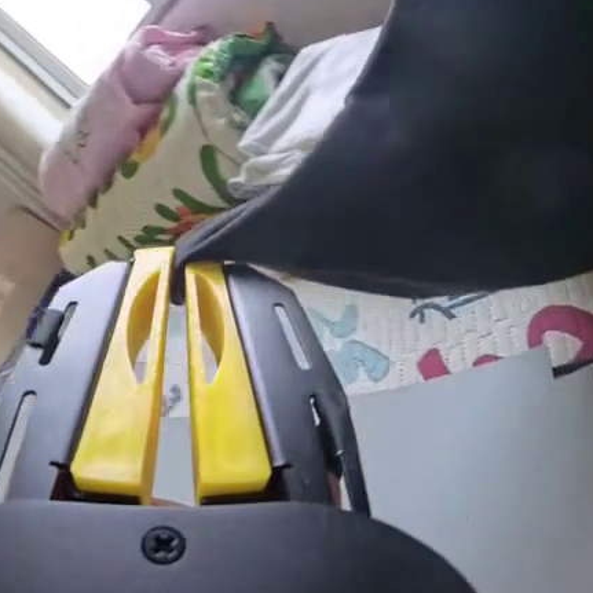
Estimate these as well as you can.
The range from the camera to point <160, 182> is 1.10 m.
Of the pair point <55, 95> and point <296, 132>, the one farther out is point <55, 95>.
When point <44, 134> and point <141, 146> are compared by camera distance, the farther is point <44, 134>.
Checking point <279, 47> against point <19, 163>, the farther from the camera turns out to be point <19, 163>.
